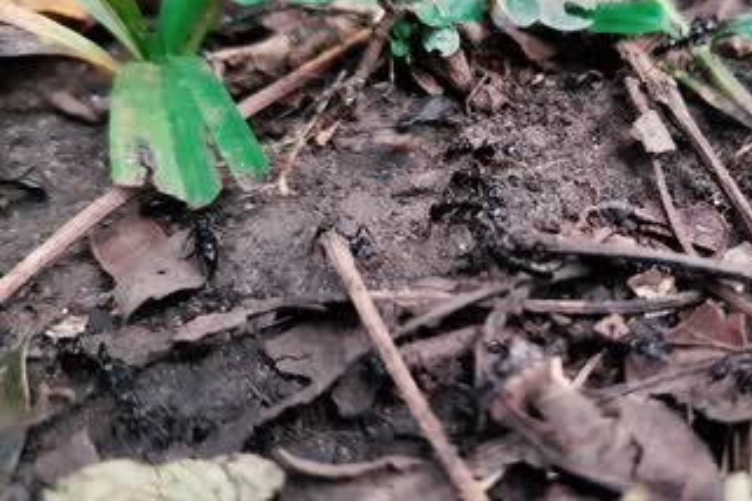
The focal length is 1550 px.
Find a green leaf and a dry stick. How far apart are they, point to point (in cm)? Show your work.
Green leaf: pixel (176, 129), depth: about 33.6 cm
Dry stick: pixel (736, 277), depth: about 30.6 cm
Difference across the image: about 12.2 cm
Depth difference = 33.6 - 30.6 = 3.0 cm
Total distance = sqrt(difference across the image^2 + depth difference^2) = sqrt(12.2^2 + 3.0^2) = 12.6 cm
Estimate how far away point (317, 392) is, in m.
0.30
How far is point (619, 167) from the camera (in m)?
0.34
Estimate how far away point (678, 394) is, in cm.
29.5
